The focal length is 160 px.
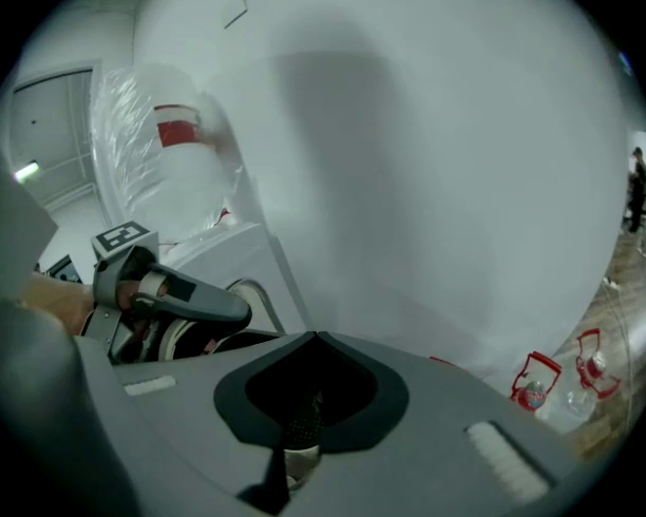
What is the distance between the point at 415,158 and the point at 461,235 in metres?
0.166

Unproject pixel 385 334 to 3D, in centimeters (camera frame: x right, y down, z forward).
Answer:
(19.5, 23.8, 45.0)

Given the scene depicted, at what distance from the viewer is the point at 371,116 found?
210mm

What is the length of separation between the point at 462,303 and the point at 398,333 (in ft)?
0.668

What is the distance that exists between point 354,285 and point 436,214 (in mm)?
246

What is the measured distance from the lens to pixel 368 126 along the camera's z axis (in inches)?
8.66

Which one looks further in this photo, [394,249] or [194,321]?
[394,249]

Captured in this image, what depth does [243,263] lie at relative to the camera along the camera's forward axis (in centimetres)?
33.4

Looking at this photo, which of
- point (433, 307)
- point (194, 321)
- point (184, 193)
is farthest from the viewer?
point (433, 307)

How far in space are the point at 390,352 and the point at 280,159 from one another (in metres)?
0.375

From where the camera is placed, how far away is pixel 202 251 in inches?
10.08

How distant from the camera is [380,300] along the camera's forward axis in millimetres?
391

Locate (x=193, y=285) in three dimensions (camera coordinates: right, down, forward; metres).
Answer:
(-0.112, 0.023, 0.115)

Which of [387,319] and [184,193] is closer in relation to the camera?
[184,193]

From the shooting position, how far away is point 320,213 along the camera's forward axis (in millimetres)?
339

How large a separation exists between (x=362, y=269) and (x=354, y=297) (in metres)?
0.095

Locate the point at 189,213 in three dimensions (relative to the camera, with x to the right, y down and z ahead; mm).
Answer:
(-276, -93, 267)

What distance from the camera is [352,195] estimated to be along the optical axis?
29.4cm

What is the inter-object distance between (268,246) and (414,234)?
1.110 ft

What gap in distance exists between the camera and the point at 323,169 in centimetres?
28.8

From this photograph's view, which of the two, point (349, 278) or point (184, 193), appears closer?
point (184, 193)

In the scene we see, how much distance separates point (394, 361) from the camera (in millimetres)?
68

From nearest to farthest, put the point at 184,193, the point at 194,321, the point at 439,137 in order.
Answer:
the point at 194,321
the point at 439,137
the point at 184,193
